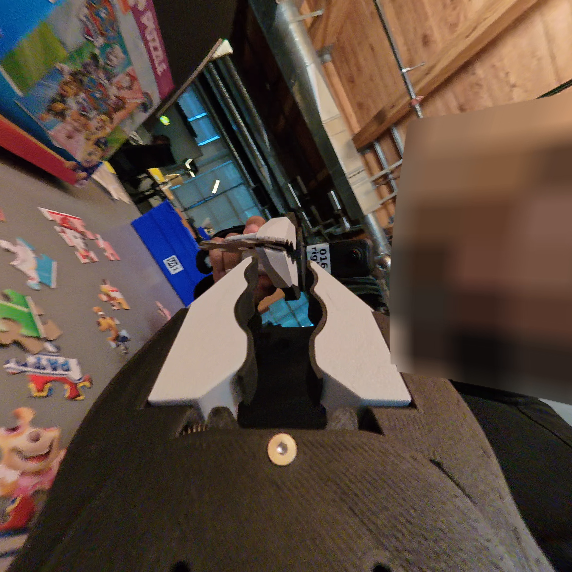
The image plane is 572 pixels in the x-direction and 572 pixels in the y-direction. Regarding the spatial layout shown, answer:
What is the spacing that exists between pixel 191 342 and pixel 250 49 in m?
5.829

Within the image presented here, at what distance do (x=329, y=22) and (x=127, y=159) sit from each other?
2.665 meters

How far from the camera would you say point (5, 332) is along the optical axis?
140 millimetres

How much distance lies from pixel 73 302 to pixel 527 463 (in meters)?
0.439

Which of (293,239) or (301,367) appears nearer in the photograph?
(293,239)

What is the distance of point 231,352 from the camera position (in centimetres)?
7.6

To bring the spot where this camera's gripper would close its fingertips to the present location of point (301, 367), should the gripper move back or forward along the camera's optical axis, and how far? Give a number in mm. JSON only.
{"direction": "forward", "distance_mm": 205}

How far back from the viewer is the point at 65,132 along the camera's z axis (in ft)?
0.868

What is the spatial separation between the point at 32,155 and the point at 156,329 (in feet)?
0.782

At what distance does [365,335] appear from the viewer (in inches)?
3.30

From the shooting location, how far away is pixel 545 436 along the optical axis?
0.241 metres

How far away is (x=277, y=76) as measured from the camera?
3935 mm

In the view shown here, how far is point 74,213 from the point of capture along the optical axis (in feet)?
1.062

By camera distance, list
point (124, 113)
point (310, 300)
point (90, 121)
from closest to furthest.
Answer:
point (310, 300) < point (90, 121) < point (124, 113)

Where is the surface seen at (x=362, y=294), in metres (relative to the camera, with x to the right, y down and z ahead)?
(0.792, 0.085, 2.478)

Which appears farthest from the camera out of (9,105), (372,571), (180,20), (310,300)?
(180,20)

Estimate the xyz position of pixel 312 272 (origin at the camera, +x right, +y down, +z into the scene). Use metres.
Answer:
(0.013, -0.007, 0.119)

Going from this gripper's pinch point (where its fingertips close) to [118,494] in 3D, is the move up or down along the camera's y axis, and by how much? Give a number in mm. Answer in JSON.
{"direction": "down", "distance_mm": 52}

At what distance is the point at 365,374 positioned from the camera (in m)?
0.070

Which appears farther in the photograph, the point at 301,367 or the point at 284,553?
the point at 301,367

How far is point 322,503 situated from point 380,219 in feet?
12.380

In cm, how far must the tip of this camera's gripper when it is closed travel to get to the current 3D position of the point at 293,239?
7.8

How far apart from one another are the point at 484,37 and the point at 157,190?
4.315 meters

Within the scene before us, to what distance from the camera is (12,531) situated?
9.8 cm

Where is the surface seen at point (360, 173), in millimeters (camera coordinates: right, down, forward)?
(900, -1351, 2882)

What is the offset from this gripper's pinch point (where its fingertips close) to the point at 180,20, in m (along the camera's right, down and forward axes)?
(-0.165, -0.400, 0.222)
